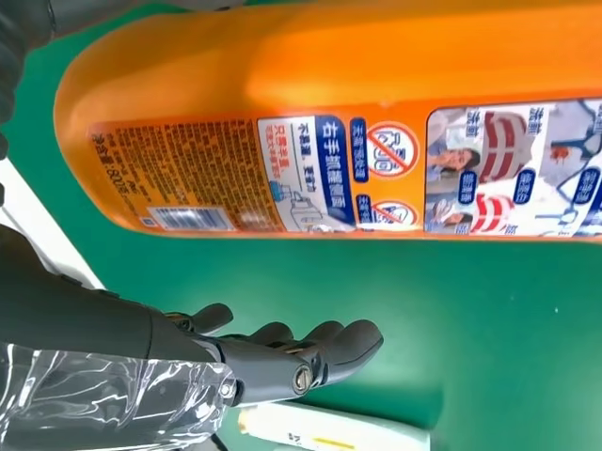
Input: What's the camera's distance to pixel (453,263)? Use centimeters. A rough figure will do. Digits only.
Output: 22
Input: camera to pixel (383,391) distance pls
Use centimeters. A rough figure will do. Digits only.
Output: 30
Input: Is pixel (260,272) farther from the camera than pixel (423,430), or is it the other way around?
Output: pixel (423,430)
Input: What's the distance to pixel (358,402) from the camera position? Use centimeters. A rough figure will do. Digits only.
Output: 32
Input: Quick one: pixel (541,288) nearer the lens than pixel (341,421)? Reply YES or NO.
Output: YES
